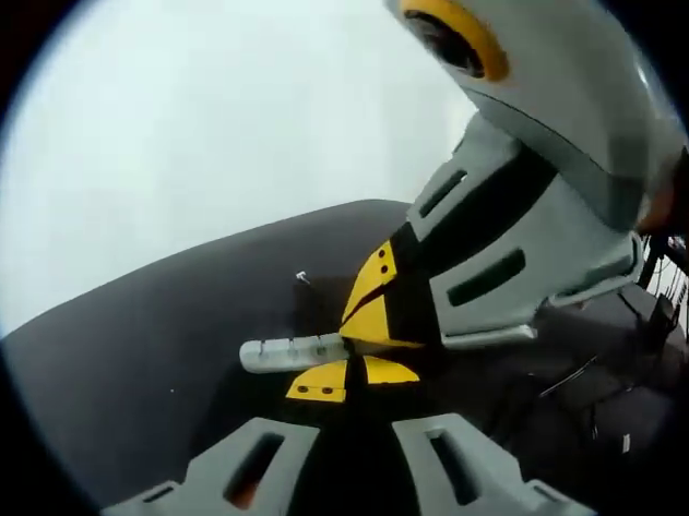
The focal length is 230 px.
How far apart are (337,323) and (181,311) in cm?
13.6

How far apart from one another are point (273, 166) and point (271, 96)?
0.116 meters

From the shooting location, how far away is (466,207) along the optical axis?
0.076 metres

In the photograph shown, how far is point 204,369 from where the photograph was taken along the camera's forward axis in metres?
0.110

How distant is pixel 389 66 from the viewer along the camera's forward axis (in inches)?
14.87

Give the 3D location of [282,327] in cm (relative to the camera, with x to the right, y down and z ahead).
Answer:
(-4.2, 4.7, 14.7)

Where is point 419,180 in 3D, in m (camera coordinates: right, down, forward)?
(0.197, -0.204, 0.561)

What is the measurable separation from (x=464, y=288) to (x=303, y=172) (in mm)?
350

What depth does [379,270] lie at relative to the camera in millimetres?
106

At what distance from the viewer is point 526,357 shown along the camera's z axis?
10.5 cm

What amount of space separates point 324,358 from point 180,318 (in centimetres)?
12.8

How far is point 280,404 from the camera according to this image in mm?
66

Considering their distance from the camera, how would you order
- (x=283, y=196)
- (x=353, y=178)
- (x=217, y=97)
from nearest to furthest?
(x=217, y=97)
(x=283, y=196)
(x=353, y=178)

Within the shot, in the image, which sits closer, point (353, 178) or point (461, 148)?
point (461, 148)

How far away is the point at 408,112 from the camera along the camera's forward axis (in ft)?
1.508

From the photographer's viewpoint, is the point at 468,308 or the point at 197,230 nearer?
the point at 468,308

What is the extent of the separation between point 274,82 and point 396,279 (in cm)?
35.6

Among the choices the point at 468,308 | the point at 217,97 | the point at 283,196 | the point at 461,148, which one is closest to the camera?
the point at 468,308

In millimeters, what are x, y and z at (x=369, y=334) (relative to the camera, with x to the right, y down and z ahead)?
(11, 33, 95)

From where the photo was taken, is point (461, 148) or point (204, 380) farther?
point (204, 380)

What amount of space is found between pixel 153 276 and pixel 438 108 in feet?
2.422

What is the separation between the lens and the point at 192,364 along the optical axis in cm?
11.1

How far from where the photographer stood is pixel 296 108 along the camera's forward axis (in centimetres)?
31.1
